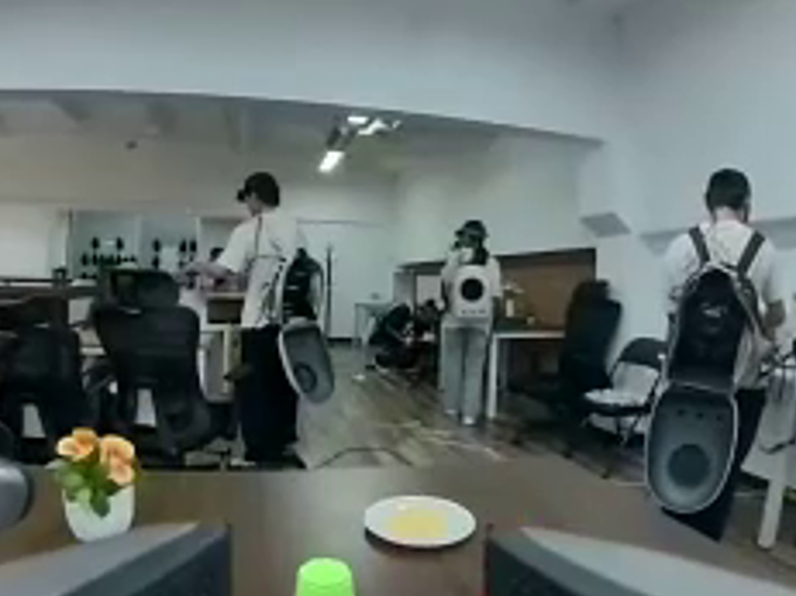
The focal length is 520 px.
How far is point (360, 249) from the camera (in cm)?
524.4
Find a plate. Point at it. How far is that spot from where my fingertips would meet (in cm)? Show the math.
Where the fingertips would meet: pixel (323, 525), depth ≈ 10.7 cm
Plate: pixel (394, 518), depth ≈ 69.9 cm
Forward = object depth - fingertip depth = 69.9 - 10.7 = 59.2 cm
Right of the fingertips ≈ 6.2 cm
Down from the fingertips ≈ 28.5 cm
Total distance = √(forward² + right² + down²) = √(59.2² + 6.2² + 28.5²) = 66.0 cm
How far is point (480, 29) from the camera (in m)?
3.06
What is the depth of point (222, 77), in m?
2.78
